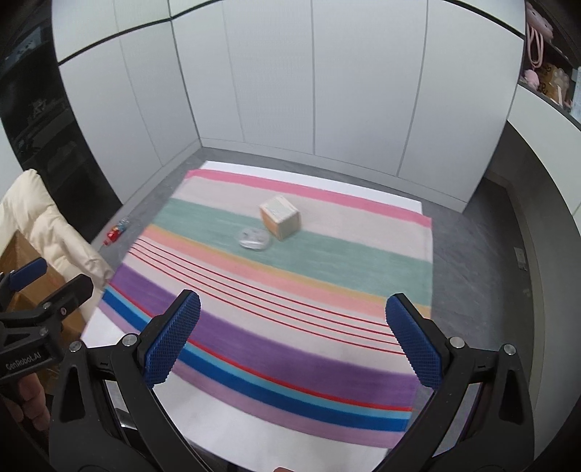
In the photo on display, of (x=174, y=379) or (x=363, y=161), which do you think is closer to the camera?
(x=174, y=379)

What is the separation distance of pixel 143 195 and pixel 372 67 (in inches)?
56.45

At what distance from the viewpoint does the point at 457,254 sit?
833mm

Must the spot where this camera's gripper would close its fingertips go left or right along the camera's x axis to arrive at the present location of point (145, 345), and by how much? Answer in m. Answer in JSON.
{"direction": "left", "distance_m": 0.053}

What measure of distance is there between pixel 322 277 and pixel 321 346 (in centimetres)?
10.5

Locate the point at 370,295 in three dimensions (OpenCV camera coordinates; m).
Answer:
(0.118, 0.098, 0.306)

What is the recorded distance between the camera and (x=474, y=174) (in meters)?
0.79

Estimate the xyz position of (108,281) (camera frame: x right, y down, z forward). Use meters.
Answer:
(-0.380, 0.110, 0.343)

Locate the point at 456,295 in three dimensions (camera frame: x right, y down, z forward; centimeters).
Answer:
(68.7, 27.5, 71.5)

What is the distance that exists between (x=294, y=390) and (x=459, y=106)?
107.0 centimetres

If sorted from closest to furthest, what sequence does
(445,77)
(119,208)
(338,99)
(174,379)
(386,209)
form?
(174,379), (386,209), (445,77), (338,99), (119,208)

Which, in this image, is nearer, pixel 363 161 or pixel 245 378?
pixel 245 378

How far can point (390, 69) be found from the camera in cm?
67.2

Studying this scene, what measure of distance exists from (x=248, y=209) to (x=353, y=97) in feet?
2.56

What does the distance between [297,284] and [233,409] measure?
0.21m

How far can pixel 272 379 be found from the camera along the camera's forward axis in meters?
0.24

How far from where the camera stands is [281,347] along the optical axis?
10.53 inches

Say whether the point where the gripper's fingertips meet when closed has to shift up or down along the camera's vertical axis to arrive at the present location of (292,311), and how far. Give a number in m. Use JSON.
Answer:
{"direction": "down", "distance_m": 0.079}

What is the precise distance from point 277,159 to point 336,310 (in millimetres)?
1169

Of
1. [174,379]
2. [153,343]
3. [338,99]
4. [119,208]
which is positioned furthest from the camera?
[119,208]

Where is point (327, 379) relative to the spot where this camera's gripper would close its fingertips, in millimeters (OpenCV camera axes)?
(45, 155, 106)

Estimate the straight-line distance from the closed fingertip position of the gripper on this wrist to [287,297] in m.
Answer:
0.20

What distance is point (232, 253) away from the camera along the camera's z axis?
366 mm

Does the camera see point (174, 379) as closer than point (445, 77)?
Yes

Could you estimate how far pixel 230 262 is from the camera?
35.5cm

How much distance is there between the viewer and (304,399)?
21.9cm

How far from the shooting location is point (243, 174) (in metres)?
0.50
